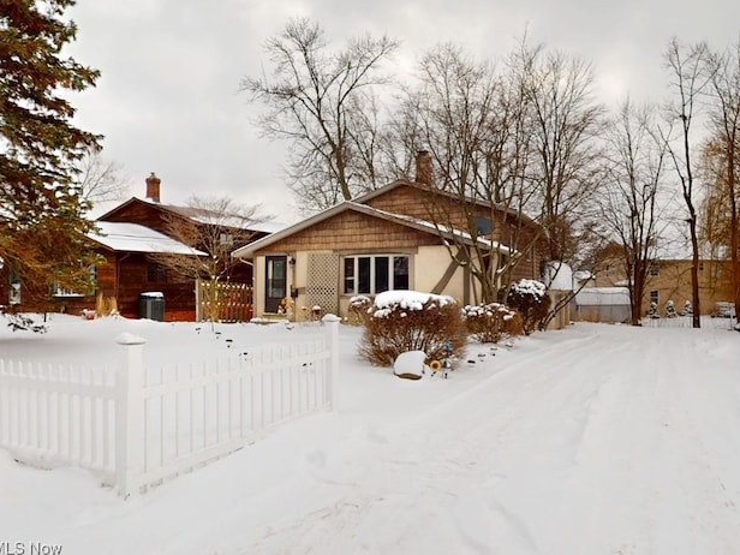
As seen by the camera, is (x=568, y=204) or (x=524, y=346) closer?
(x=524, y=346)

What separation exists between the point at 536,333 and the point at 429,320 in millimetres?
10982

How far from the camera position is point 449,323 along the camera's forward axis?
9.20 meters

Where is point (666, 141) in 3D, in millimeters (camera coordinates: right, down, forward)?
(16239, -7475, 27882)

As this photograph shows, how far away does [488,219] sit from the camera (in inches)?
773

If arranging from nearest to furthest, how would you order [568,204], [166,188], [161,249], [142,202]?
[568,204], [161,249], [142,202], [166,188]

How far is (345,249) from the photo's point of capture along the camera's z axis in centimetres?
1802

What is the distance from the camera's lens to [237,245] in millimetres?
27263

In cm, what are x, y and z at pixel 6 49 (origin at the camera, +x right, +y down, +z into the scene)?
(-595, -372, 834)

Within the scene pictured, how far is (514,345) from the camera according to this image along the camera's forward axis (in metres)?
14.2

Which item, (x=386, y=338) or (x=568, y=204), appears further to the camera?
(x=568, y=204)

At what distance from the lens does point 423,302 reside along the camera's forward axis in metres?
9.05

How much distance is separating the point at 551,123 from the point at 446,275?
22.4 ft

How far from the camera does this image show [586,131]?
57.0 ft

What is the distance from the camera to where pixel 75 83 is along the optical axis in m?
9.24

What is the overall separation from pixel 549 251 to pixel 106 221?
24818mm

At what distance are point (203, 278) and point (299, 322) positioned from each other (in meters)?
9.42

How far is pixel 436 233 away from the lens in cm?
1662

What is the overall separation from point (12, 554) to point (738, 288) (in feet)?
77.4

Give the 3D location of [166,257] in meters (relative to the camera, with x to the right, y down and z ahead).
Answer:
(-9.54, -0.93, 23.88)

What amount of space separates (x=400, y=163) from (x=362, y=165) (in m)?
11.1

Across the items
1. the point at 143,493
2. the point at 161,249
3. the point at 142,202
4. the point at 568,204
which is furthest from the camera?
the point at 142,202

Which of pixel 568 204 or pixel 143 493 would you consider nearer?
pixel 143 493
